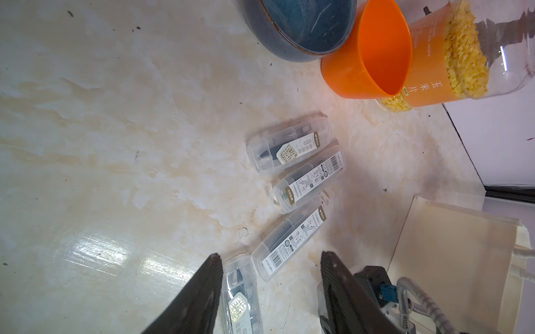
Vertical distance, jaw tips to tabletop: 136 millimetres.
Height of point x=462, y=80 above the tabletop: 118 millimetres.
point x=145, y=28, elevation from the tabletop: 0 millimetres.
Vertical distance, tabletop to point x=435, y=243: 56 millimetres.
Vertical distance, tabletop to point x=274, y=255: 19 millimetres.
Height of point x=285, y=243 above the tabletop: 19 millimetres.
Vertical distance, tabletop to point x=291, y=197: 19 millimetres.
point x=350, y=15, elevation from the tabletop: 65 millimetres.
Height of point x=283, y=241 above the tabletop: 18 millimetres.
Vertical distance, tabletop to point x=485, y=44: 139 millimetres.
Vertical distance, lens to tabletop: 218 millimetres.
